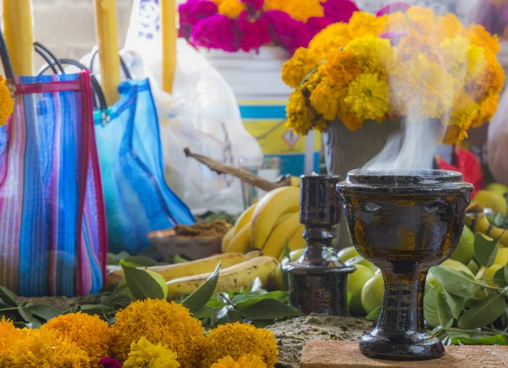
depth to the dark glazed goblet located at (405,247): 1.15 m.
the marigold bouquet located at (395,73) camera distance: 1.63 m.
real distance the marigold bouquet located at (395,73) to the dark glazed goblet located at (405,247): 0.54 m.
farther object (the blue plastic bag located at (135,171) | the black metal candlestick located at (319,252)): The blue plastic bag.
pixel (107,41) depth value: 1.82 m.
camera range to pixel (22,105): 1.51 m.
